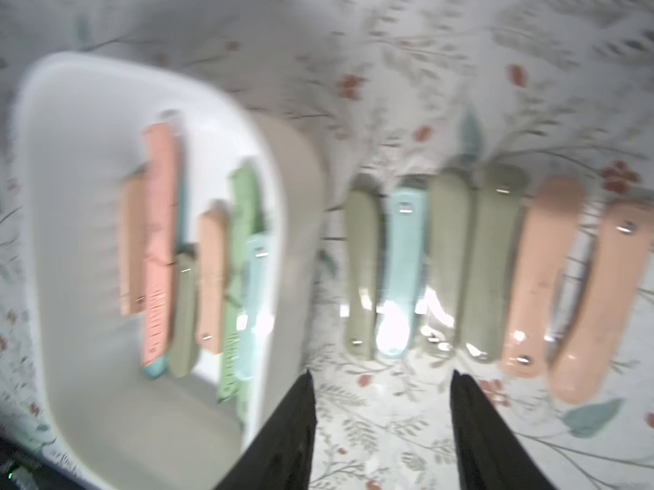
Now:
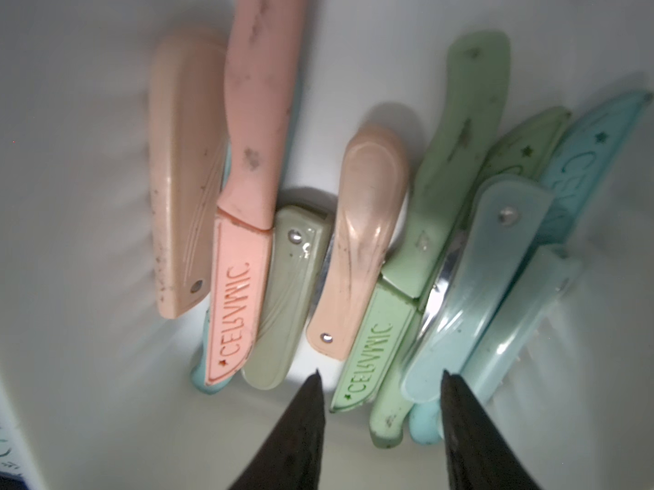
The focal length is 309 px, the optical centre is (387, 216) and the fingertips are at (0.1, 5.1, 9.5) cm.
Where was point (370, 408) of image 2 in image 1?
[235, 398]
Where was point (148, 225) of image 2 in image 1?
[116, 262]
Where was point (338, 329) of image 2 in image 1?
[211, 330]
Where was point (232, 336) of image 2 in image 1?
[155, 331]
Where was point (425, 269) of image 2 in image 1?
[242, 287]
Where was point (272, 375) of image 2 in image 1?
[181, 366]
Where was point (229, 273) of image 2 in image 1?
[152, 290]
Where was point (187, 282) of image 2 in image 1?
[135, 295]
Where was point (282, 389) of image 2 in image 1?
[186, 378]
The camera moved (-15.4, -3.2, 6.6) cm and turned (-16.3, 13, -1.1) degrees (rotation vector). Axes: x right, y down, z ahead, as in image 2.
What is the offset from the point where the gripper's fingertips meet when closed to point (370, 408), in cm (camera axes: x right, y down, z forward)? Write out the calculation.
In image 1: (235, 398)
Lens distortion: small
Without the rotation = (235, 398) rotated by (16.3, -13, 1.1) degrees = (159, 307)
Shift in x = 159 - 370 = -211 px
Pixels from centre = 159 - 387 = -228 px
Depth = (focal length × move right - pixels from centre × move ahead) / shift = (309 × (-15.4) - (-228) × 6.6) / (-211) = (-4758.6 - (-1504.8)) / (-211) = -3253.8 / (-211) = 15.4 cm
Right of the camera ≈ -0.9 cm
Down from the camera ≈ 8.9 cm
Offset = (right, down, depth) - fingertips = (-0.9, 8.9, 15.4) - (0.1, 5.1, 9.5) = (-1.0, 3.8, 5.9) cm
Between the fingers? no
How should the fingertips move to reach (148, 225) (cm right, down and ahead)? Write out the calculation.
In image 1: (116, 262)
Lens distortion: small
Without the rotation = (116, 262) rotated by (16.3, -13, 1.1) degrees = (-42, 166)
Shift in x = -42 - 148 = -190 px
Pixels from centre = -42 - 387 = -429 px
Depth = (focal length × move right - pixels from centre × move ahead) / shift = (309 × (-15.4) - (-429) × 6.6) / (-190) = (-4758.6 - (-2831.4)) / (-190) = -1927.2 / (-190) = 10.1 cm
Right of the camera = (x - centre x) × depth / focal length = (148 - 387) × 10.1 / 309 = -7.8 cm
Down from the camera = (y - centre y) × depth / focal length = (225 - 216) × 10.1 / 309 = 0.3 cm
Offset = (right, down, depth) - fingertips = (-7.8, 0.3, 10.1) - (0.1, 5.1, 9.5) = (-7.9, -4.8, 0.6) cm
Between the fingers? no
